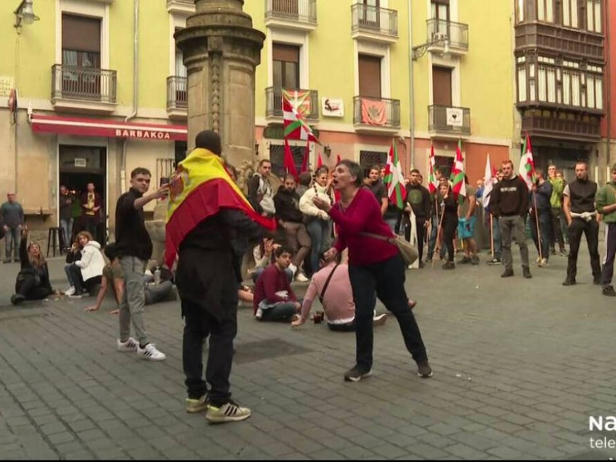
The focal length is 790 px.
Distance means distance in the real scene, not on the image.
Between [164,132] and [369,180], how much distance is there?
585 inches

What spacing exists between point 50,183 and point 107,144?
2274 millimetres

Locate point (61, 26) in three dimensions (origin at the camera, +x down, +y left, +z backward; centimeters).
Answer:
(-668, 803, -2574)

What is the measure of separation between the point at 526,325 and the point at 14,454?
5894mm

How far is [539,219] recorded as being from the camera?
15.7m

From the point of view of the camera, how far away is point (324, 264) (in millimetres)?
8665

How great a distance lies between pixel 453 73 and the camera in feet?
111

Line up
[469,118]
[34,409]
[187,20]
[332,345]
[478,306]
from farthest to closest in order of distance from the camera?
1. [469,118]
2. [187,20]
3. [478,306]
4. [332,345]
5. [34,409]

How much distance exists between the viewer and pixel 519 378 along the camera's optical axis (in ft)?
19.8

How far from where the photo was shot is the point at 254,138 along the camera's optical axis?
12.9m

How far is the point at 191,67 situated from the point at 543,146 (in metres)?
27.0

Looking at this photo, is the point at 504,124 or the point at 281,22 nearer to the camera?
the point at 281,22

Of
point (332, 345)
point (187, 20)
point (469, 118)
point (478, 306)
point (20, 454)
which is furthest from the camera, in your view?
point (469, 118)

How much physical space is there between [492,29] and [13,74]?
67.3ft

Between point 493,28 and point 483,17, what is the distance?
0.70 meters

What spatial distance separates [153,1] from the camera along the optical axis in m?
27.2

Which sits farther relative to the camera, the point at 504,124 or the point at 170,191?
the point at 504,124

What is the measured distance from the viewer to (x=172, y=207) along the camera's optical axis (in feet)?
17.6

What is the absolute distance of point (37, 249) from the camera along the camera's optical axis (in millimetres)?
12275

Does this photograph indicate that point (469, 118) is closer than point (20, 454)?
No

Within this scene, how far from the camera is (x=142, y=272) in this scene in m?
7.18

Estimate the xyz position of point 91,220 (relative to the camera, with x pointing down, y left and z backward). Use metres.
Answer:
(-0.31, 6.21, -22.62)

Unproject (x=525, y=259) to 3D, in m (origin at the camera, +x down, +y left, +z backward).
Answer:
(0.45, -3.48, -12.65)
